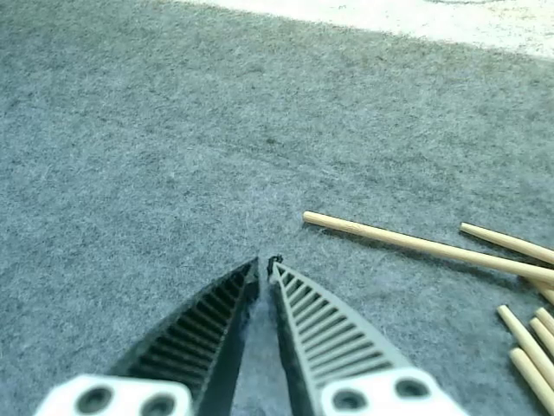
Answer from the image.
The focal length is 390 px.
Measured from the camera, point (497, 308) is 0.165 m away.
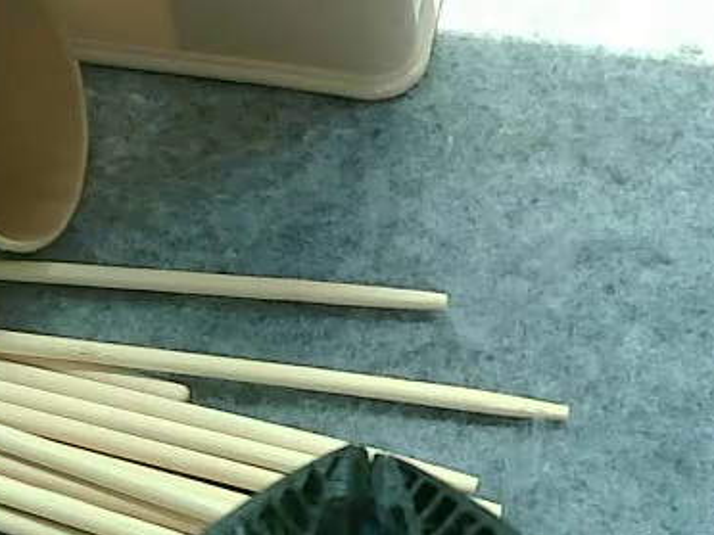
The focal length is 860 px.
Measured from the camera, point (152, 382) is 0.217 m away.
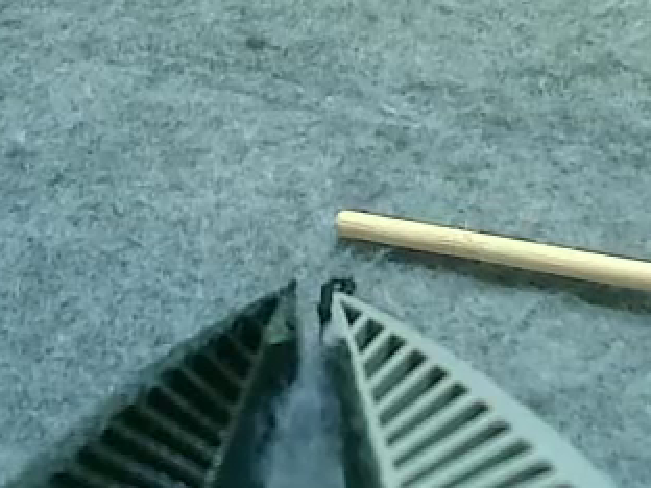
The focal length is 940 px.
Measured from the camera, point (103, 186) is 0.219 m away.
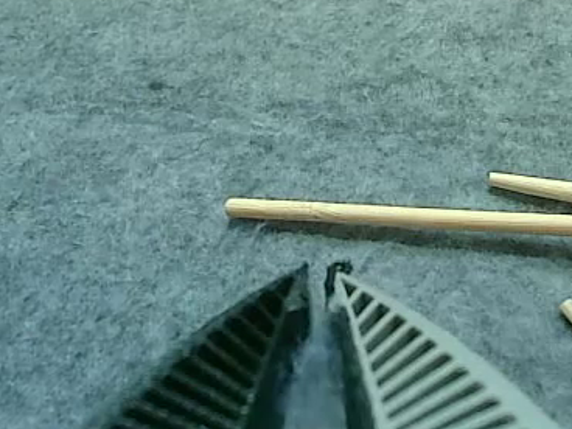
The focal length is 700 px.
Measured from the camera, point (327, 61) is 0.224 m away.
